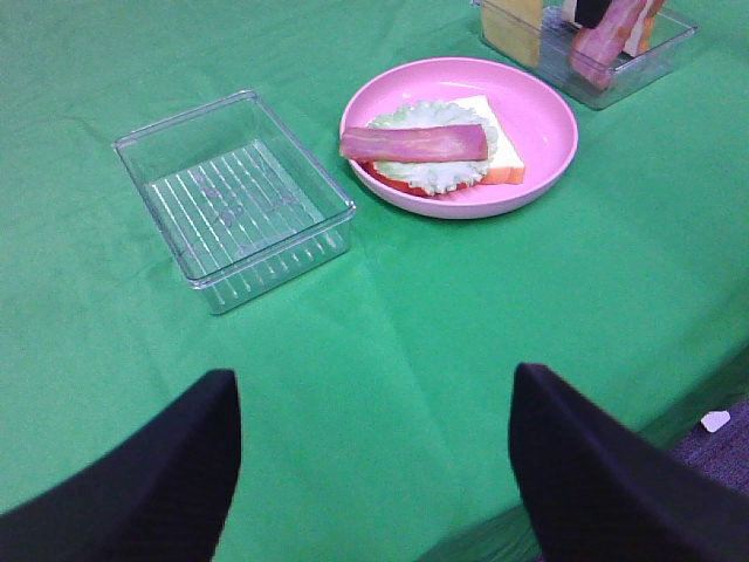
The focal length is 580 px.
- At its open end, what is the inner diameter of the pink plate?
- 7.8 in
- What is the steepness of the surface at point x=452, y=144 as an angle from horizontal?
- 14 degrees
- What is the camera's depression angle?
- 52 degrees
